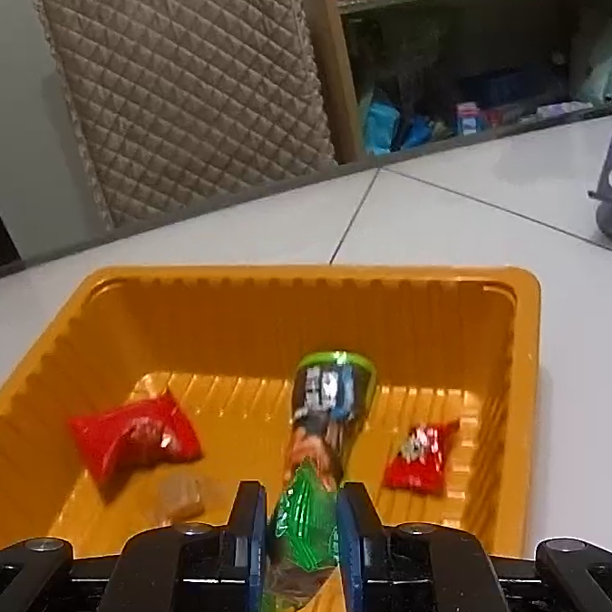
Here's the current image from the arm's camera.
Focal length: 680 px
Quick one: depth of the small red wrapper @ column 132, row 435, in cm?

35.6 centimetres.

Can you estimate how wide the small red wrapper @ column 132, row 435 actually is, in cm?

3.6 centimetres.

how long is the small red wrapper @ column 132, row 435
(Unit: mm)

64 millimetres.

